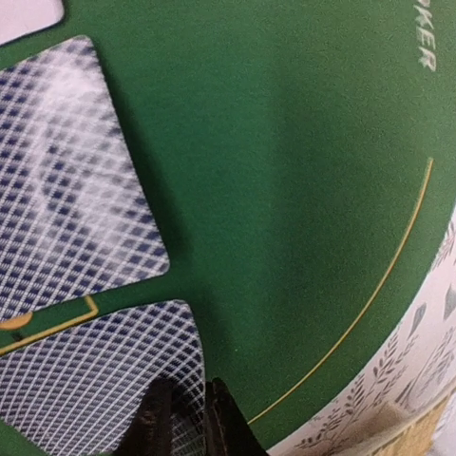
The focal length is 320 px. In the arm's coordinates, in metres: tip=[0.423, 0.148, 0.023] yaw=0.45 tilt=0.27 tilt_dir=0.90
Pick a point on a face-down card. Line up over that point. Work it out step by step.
Face-down card: pixel (66, 385)
Where the gripper would land: (177, 368)
Offset right in the picture ≈ -0.038 m
Offset up in the picture ≈ 0.002 m
Picture right, in the arm's axes = (cos(yaw), sin(yaw)) = (cos(0.45), sin(0.45)) = (0.900, 0.435)
Picture up, in the arm's axes = (-sin(yaw), cos(yaw)) = (-0.435, 0.900)
Move = offset right · picture right + offset up · picture up = -0.038 · (0.900, 0.435) + 0.002 · (-0.435, 0.900) = (-0.035, -0.015) m
Goal = tip + move = (0.423, 0.148) + (-0.035, -0.015) = (0.388, 0.133) m
Length of the move = √((-0.035)² + (-0.015)²) = 0.038 m
Already lined up (within 0.02 m)? 0.038 ≥ 0.02, so no
